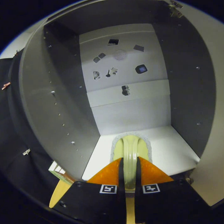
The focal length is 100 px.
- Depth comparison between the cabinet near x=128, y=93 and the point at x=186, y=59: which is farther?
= cabinet near x=128, y=93
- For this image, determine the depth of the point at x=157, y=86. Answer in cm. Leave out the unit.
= 37.2
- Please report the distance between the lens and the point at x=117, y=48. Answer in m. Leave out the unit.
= 0.353
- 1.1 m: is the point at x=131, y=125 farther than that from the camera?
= nope
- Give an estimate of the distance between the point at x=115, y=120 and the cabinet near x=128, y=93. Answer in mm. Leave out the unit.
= 147
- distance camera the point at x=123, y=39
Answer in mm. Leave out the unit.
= 334
